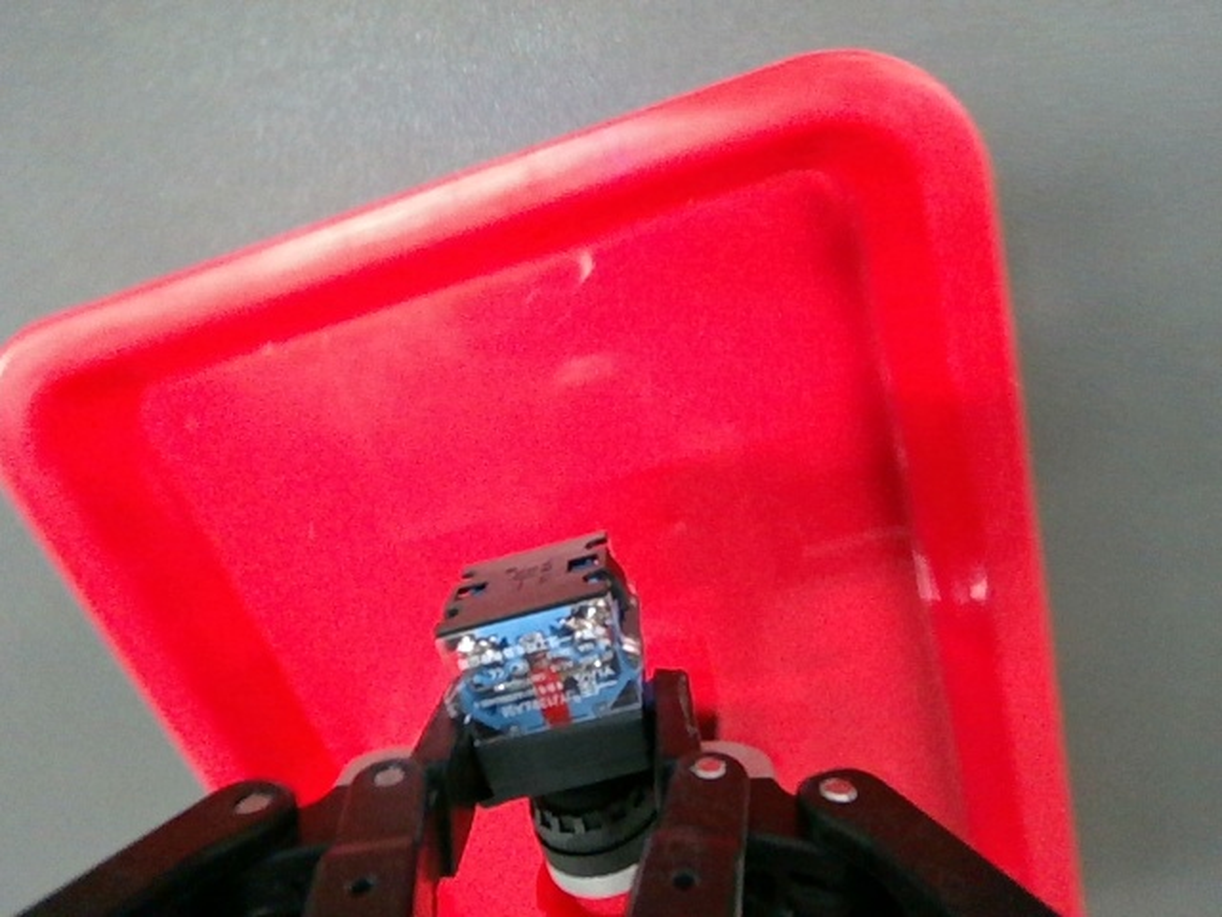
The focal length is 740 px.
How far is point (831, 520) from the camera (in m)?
0.23
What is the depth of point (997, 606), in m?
0.21
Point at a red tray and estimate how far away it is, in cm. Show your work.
Pixel: (701, 325)
Opposite edges: (79, 592), (1028, 474)
Apparent size = sqrt((1028 - 79)**2 + (592 - 474)**2) = 956 px
True size ~ 26.8 cm
Depth = focal length * true size / apparent size = 740 * 26.8 / 956 = 20.7 cm
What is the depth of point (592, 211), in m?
0.19
